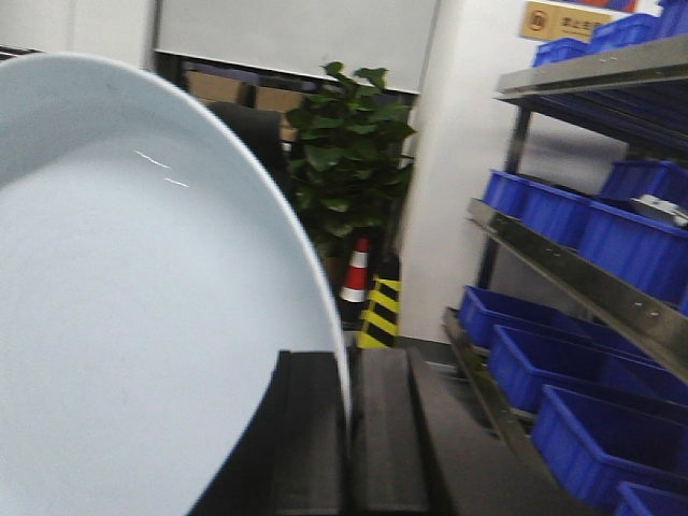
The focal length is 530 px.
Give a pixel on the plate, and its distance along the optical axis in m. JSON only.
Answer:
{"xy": [141, 324], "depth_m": 0.153}

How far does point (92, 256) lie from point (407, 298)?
8.406ft

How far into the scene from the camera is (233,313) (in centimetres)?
14.6

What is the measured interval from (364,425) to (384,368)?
0.051ft

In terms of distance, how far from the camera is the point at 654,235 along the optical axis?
1218 millimetres

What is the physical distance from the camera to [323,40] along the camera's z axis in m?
3.117

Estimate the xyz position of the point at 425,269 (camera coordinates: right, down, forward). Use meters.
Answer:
(0.390, 0.143, 2.634)

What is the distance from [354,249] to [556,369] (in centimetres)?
132.6

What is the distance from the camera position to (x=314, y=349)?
132 mm

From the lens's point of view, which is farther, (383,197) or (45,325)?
(383,197)

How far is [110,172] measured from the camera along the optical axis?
16.0cm

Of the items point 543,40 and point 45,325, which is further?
point 543,40

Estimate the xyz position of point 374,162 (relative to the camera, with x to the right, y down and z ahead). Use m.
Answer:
(0.151, -0.405, 2.809)

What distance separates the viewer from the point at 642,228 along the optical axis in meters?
1.269

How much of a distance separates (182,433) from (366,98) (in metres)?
2.771

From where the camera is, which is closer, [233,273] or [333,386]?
[333,386]

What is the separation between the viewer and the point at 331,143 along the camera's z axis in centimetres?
286.0

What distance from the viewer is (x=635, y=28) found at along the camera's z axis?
1.475 m
